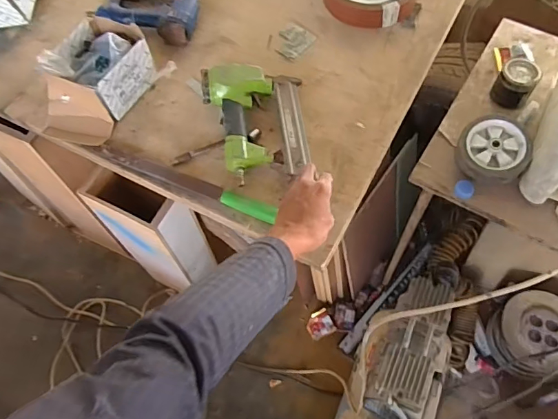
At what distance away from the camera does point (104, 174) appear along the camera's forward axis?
3.412 ft

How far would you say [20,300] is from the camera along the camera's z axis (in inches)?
60.17

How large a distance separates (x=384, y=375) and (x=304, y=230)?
0.49 meters

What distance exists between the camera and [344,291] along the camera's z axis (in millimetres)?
1399

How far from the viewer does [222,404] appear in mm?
1334

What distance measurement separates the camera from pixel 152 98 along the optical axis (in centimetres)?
82.4

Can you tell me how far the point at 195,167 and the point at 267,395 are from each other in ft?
2.79

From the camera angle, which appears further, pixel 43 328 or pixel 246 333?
pixel 43 328

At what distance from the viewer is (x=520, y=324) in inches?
48.93

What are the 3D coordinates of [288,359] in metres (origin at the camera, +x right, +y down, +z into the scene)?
(0.030, 0.451, 1.390)

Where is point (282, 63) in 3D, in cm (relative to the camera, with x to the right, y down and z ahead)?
(0.7, -26.9, 85.4)

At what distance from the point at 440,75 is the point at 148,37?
77.7cm

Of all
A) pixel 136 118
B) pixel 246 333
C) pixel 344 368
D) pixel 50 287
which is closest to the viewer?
pixel 246 333

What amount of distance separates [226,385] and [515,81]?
107.5 centimetres

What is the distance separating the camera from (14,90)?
0.84m

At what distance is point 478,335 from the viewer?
4.453ft

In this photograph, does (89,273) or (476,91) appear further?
(89,273)

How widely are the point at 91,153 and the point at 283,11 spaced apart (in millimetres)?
456

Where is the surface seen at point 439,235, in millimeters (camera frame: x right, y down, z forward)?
(492, 79, 1419)

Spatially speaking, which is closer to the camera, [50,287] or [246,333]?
[246,333]

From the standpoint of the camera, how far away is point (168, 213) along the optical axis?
98.6cm

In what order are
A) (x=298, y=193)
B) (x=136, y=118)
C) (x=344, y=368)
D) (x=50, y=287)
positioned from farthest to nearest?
1. (x=50, y=287)
2. (x=344, y=368)
3. (x=136, y=118)
4. (x=298, y=193)

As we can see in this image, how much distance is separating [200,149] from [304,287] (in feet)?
2.48
